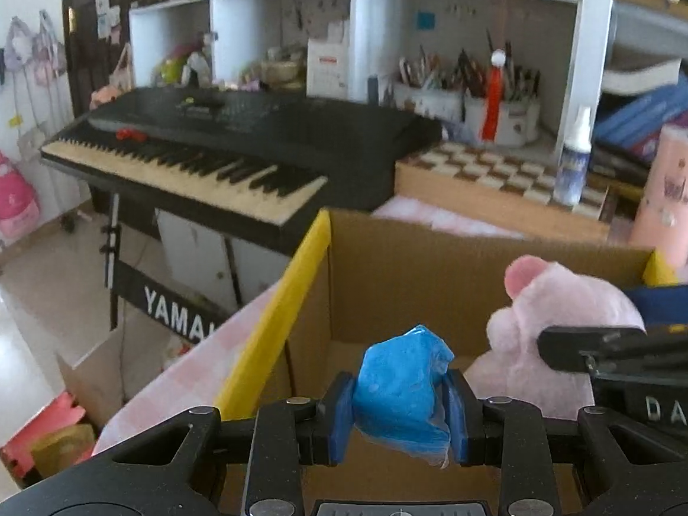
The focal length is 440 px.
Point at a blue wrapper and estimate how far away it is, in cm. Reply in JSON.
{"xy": [396, 402], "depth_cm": 13.4}
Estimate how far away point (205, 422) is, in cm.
8.8
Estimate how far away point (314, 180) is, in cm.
56.8
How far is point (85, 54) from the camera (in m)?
1.55
